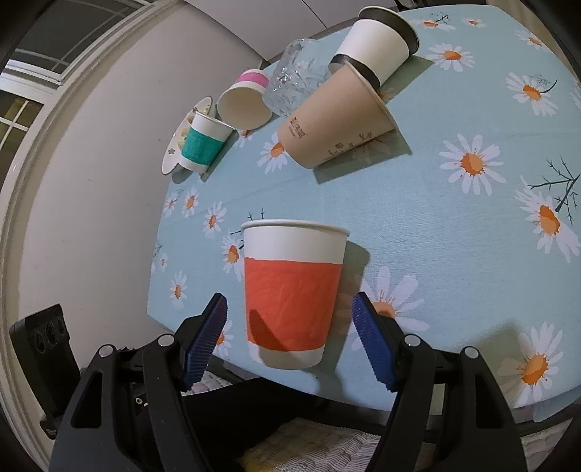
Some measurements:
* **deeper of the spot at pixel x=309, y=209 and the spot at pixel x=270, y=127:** The spot at pixel x=270, y=127
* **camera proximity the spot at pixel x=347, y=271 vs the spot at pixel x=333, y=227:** The spot at pixel x=333, y=227
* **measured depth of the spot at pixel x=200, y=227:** 12.7 inches
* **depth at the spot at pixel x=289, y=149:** 6.9 inches
